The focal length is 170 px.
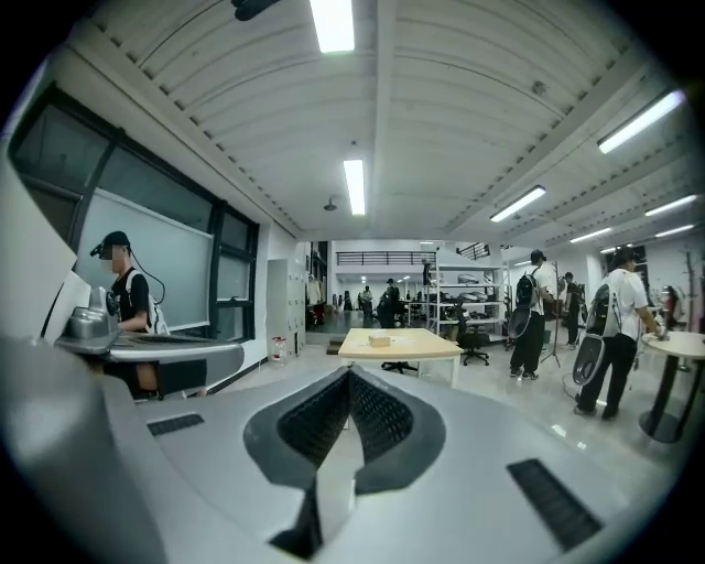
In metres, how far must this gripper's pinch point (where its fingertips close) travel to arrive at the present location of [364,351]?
1.194

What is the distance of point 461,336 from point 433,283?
142.4 cm

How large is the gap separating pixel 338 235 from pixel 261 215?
5.808 ft

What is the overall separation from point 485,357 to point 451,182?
2.961 metres

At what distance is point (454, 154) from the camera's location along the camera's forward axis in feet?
4.811

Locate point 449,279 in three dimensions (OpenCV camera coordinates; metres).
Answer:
(2.245, -0.132, 3.519)

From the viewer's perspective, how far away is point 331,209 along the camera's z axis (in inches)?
87.14

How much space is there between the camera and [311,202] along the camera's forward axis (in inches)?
104.38

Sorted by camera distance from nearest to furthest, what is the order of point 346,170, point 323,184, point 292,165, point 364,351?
point 364,351 → point 346,170 → point 292,165 → point 323,184

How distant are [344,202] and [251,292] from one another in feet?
7.279

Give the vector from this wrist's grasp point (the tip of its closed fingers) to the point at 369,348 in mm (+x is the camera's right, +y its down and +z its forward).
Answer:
(145, 460, 1183)

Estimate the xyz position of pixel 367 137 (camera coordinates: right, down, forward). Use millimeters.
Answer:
(154, -1516, 1376)

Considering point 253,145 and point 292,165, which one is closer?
point 253,145

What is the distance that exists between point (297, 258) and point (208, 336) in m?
2.708

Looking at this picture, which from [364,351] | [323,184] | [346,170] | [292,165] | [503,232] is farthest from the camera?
[503,232]

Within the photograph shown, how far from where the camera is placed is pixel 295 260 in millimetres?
2950

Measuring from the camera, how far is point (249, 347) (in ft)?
7.472

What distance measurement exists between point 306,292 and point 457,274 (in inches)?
142.65

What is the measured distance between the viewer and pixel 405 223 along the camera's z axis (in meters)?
3.478

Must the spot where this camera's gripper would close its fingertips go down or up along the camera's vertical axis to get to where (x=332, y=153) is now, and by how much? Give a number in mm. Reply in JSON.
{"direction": "up", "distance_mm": 1551}

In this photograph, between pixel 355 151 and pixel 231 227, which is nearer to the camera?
pixel 355 151

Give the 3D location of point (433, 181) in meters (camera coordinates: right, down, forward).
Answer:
(1.150, -1.474, 2.008)

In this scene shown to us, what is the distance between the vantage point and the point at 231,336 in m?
2.277

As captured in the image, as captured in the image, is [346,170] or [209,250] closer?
[346,170]

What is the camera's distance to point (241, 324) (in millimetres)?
2543

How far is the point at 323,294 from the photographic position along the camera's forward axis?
476.5 cm

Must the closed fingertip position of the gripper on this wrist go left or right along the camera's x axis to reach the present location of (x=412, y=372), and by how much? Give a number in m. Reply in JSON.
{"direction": "right", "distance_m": 0.917}
